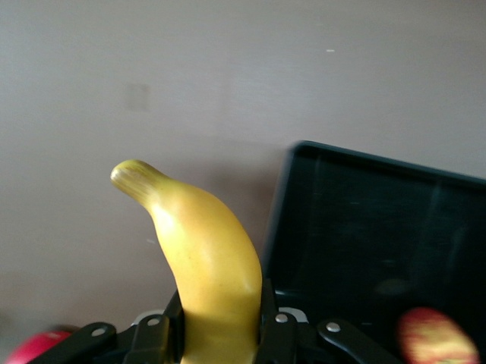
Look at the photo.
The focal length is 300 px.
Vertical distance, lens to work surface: 0.337 m
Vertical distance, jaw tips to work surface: 0.187 m
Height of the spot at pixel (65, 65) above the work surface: 0.000 m
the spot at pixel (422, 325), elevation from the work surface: 0.046 m
